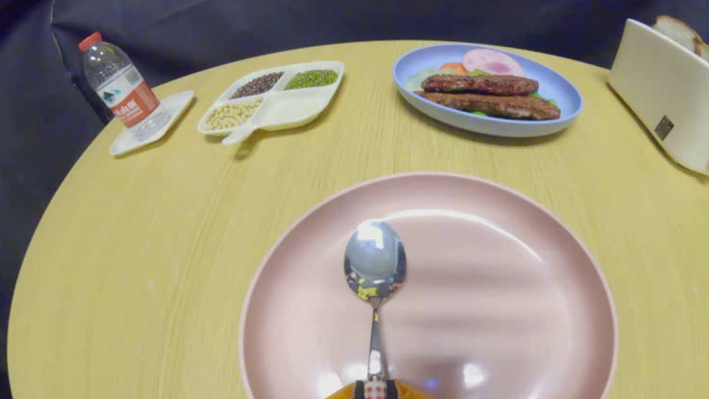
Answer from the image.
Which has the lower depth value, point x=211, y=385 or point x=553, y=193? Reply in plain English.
In the depth comparison of point x=211, y=385 and point x=553, y=193, the closer one is point x=211, y=385.
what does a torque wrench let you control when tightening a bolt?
how much torque is applied
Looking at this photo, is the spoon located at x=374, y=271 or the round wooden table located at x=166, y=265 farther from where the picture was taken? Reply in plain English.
Between the spoon located at x=374, y=271 and the round wooden table located at x=166, y=265, the one lying at greater depth is the round wooden table.
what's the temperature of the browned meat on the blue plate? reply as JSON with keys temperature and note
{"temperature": null, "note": "can't tell from a photo"}
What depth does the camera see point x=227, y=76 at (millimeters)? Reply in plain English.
Seen from the camera, point x=227, y=76 lies at a depth of 461 millimetres.
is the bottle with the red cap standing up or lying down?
standing up
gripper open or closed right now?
closed, on the spoon handle
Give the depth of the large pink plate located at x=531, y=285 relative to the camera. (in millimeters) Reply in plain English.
From the lens, the large pink plate located at x=531, y=285 is about 155 millimetres away.
